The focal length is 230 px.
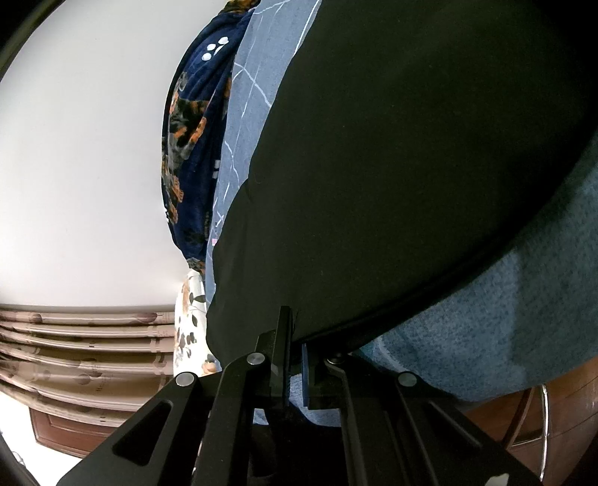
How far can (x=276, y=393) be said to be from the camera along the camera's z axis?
2.61 inches

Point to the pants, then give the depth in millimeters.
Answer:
[411,168], 65 millimeters

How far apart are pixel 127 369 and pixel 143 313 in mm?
374

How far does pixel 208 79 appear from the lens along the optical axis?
33.8 cm

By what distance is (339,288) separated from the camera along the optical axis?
9.6 cm

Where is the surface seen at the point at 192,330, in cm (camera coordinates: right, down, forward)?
(-44.4, 32.3, 84.8)

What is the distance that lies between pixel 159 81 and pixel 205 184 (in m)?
0.337

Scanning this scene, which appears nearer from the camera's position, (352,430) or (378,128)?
(352,430)

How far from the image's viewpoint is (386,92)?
0.225ft

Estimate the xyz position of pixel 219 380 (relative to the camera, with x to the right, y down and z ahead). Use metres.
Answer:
(-0.029, 0.047, 0.072)

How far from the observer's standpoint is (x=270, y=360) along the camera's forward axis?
0.082 m

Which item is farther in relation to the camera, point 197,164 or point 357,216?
point 197,164

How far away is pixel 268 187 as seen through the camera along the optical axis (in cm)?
16.0

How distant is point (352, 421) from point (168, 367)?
135.0cm

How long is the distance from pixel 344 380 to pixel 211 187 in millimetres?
544

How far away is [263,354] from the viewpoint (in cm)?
8.4

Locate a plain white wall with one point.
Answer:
(82,149)

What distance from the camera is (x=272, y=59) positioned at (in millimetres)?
180

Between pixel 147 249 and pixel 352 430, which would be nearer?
pixel 352 430
